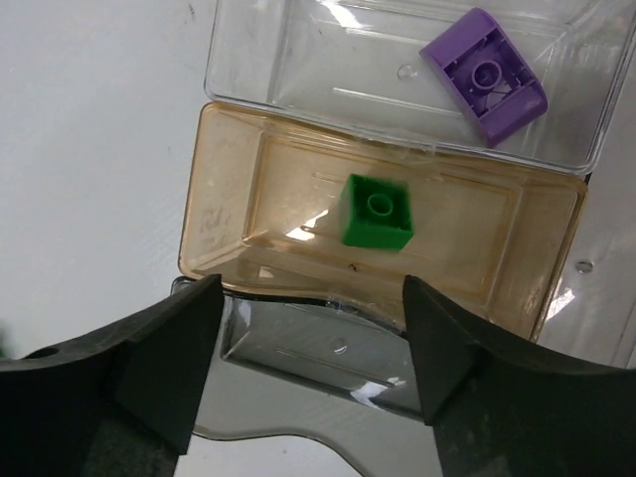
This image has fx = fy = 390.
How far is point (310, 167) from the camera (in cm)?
22.8
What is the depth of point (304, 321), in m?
0.244
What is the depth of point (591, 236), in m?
0.206
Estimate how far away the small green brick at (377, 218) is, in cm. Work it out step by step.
True size: about 3.7 cm
Edge pixels: (377, 178), (377, 247)
Apparent size = 247 - 178 = 69 px
Distance from the camera = focal length * true size / apparent size = 390 * 3.7 / 69 = 20.9 cm
